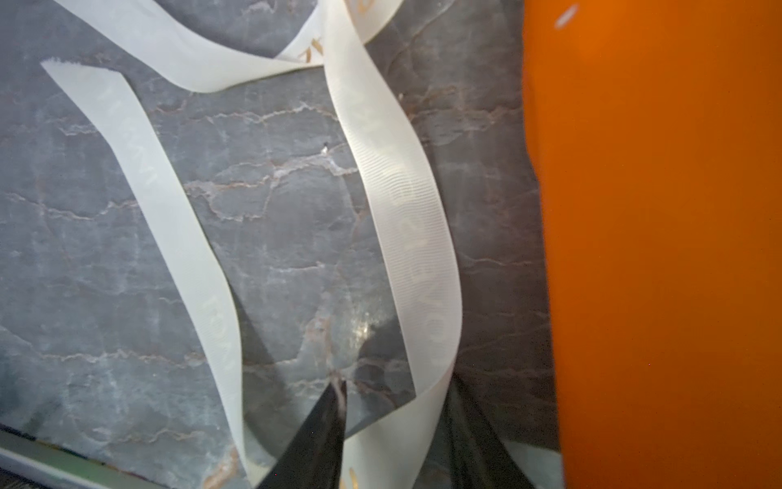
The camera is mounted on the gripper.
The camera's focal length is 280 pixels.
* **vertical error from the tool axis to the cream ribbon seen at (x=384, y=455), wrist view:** 1.1 in down.
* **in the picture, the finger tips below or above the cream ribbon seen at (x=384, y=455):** Above.
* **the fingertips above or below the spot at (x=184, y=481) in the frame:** Above.
